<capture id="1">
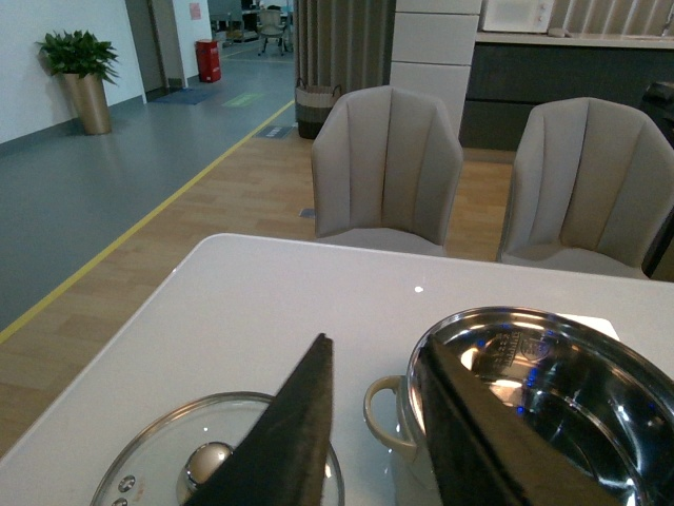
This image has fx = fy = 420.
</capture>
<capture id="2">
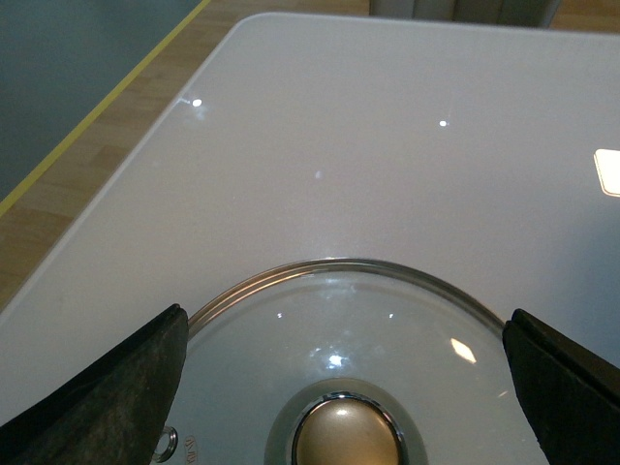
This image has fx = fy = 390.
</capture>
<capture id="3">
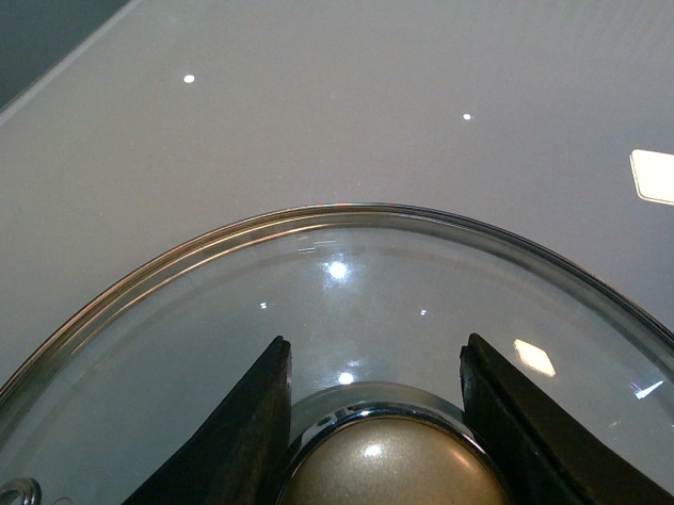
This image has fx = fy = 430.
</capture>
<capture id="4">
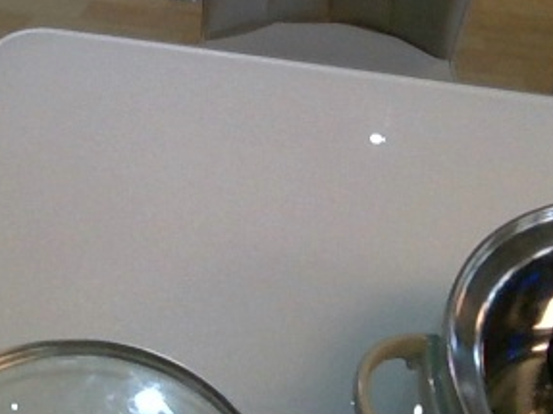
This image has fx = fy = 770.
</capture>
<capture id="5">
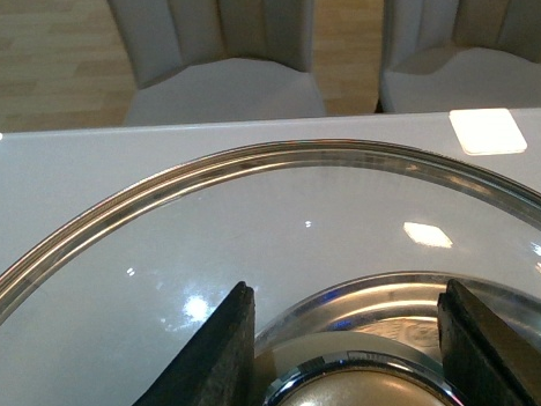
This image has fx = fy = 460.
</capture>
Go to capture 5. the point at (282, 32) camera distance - 1.137 meters.
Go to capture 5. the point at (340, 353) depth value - 0.079 meters.
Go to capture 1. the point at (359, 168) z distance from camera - 1.431 meters.
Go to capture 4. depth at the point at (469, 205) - 0.638 meters.
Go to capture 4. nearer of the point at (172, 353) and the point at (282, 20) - The point at (172, 353).
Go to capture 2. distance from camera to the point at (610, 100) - 0.374 meters.
